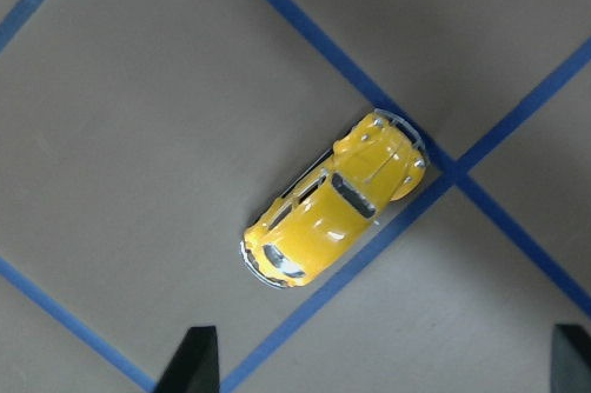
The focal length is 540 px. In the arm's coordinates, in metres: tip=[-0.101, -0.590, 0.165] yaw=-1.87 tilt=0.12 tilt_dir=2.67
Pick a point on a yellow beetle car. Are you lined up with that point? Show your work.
Yellow beetle car: at (374, 165)
Spot straight below the gripper: (373, 192)
Gap right in the image ~ 0.001 m
Gap up in the image ~ 0.014 m
Image right, in the arm's axes = (cos(yaw), sin(yaw)) = (cos(-1.87), sin(-1.87)) = (-0.295, -0.956)
Image up, in the arm's axes = (-sin(yaw), cos(yaw)) = (0.956, -0.295)
Move = gap right * image right + gap up * image up = 0.001 * (-0.295, -0.956) + 0.014 * (0.956, -0.295) = (0.013, -0.005) m
Goal = tip + move = (-0.101, -0.590) + (0.013, -0.005) = (-0.088, -0.595) m
Distance to move = sqrt(0.013**2 + (-0.005)**2) = 0.014 m
Lined up (within 0.02 m)? 0.014 < 0.02, so yes
